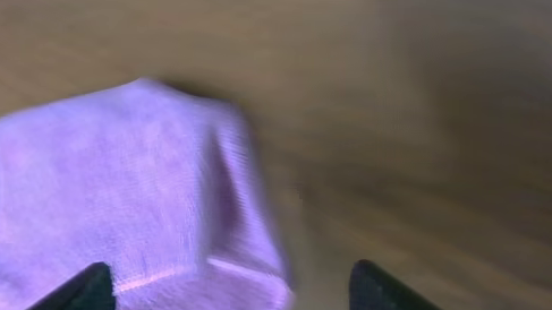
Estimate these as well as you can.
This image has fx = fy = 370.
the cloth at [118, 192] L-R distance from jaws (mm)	left: 64
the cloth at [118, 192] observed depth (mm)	214
